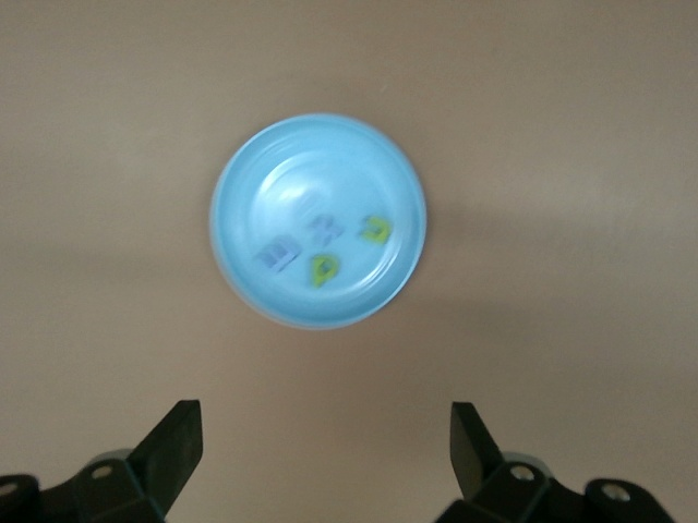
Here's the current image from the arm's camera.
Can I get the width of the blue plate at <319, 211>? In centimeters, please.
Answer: 20.1 cm
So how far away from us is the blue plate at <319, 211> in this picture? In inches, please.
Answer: 16.3 in
